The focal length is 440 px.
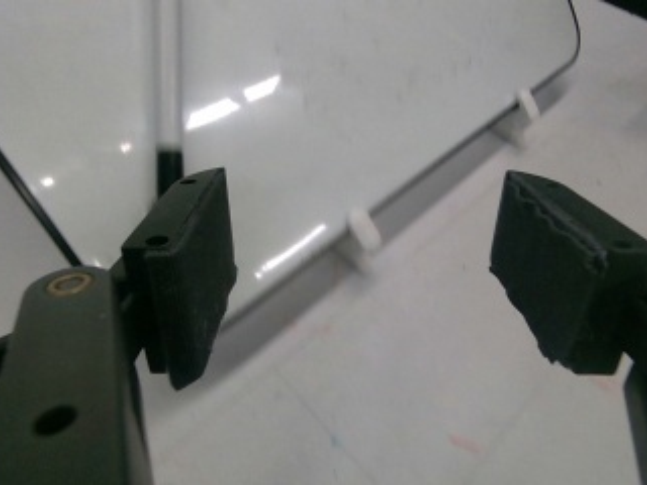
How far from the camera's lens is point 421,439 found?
190mm

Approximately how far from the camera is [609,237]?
77 millimetres

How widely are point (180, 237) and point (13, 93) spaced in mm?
116

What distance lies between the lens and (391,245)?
0.25m

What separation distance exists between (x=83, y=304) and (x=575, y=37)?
1.337 ft

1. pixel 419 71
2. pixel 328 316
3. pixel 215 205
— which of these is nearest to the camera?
pixel 215 205

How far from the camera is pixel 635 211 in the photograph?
0.29m

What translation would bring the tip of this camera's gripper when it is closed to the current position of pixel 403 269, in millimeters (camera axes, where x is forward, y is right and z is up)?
(136, 36, -20)

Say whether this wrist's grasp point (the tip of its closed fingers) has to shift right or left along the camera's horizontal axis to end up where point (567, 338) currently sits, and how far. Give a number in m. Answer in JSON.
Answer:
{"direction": "right", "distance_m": 0.039}

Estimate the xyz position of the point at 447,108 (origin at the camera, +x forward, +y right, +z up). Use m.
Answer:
(0.261, 0.075, 0.081)

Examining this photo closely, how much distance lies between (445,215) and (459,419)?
12.4 cm

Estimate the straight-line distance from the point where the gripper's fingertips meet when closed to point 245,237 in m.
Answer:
0.09

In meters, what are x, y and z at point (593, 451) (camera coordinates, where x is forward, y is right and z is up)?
(0.192, 0.121, -0.094)

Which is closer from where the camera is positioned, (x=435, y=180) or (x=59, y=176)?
(x=59, y=176)

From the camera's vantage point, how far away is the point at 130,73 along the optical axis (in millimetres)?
170

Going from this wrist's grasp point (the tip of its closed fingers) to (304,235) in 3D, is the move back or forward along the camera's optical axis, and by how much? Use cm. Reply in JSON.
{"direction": "forward", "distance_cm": 9.8}

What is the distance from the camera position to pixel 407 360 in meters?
0.21

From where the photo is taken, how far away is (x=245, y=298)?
190mm

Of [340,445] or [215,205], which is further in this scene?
[340,445]

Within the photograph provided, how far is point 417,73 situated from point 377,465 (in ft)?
0.67

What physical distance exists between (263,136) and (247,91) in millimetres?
20

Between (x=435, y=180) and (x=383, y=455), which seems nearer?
(x=383, y=455)

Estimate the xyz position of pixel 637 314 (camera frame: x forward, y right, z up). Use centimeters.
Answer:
(7.5, 5.6, -1.3)

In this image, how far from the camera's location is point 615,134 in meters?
0.34

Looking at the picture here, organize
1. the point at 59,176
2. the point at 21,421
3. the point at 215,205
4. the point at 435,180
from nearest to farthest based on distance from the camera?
1. the point at 21,421
2. the point at 215,205
3. the point at 59,176
4. the point at 435,180

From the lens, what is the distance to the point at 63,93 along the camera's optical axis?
15.8 centimetres

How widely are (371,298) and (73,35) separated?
17.1 centimetres
